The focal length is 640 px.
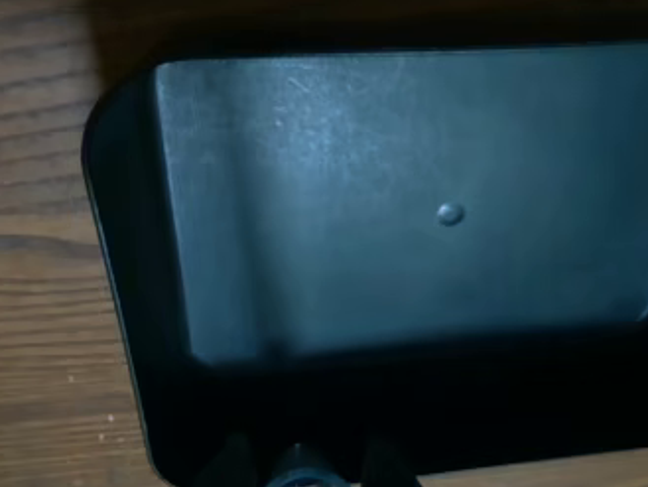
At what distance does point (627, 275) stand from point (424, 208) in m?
0.080

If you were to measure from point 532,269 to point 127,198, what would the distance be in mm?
131

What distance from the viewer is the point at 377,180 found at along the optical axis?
0.179 meters

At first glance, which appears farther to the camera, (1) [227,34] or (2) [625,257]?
(2) [625,257]

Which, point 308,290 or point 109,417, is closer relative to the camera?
point 308,290

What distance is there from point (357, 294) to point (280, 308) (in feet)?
0.080

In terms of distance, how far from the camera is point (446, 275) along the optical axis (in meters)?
0.202

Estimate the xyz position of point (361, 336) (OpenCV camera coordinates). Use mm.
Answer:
(12, 30, 210)

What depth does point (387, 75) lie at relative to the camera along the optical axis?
16.2 cm

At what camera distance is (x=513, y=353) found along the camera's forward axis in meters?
0.225

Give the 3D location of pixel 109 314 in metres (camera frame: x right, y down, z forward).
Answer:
(-0.066, 0.022, 0.195)

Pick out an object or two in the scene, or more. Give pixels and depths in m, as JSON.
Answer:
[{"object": "black tray", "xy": [477, 137], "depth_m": 0.177}]

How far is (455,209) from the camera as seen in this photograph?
0.622 feet

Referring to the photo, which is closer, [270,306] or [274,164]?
[274,164]

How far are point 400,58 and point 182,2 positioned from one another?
0.055 metres

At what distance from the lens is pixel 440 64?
16.3 centimetres

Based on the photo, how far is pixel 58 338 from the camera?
7.77 inches

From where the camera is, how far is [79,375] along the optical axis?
0.681 ft
